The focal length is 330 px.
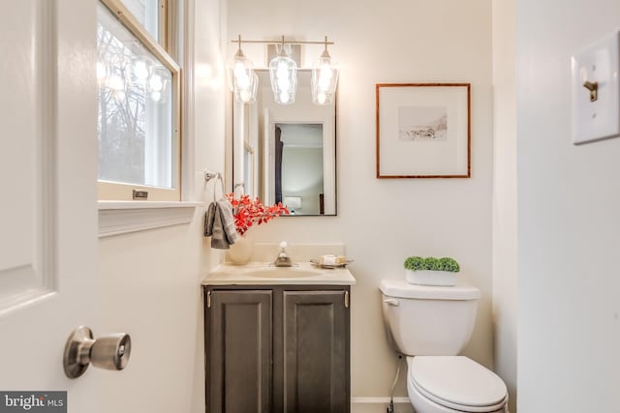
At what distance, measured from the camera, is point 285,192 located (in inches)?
76.1

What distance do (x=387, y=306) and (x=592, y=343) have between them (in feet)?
4.69

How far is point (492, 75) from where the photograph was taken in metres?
1.91

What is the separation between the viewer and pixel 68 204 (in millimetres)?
423

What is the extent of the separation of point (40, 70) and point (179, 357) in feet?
3.66

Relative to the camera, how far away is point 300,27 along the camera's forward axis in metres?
1.92

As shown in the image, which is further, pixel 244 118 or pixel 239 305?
pixel 244 118

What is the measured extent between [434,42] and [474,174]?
2.62 ft

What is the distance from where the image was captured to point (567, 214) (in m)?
0.44

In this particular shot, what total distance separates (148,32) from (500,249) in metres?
1.93

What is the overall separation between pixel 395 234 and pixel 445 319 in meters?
0.51

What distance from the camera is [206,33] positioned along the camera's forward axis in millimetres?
1543

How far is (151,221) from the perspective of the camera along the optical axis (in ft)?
3.14

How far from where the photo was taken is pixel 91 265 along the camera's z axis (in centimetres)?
48

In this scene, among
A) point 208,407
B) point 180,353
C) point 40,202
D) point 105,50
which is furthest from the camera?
point 208,407

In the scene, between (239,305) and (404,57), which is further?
(404,57)

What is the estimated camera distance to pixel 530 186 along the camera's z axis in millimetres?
523

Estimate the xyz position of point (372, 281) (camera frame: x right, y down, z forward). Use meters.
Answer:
(0.36, 0.44, 1.92)

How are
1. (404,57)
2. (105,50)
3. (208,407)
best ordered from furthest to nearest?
(404,57)
(208,407)
(105,50)

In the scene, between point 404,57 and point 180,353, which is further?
point 404,57

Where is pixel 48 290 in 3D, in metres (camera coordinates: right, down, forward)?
(-0.30, 0.10, 0.39)

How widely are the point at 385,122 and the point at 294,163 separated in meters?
0.58

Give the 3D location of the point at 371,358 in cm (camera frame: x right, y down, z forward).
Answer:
(35, 87, 192)
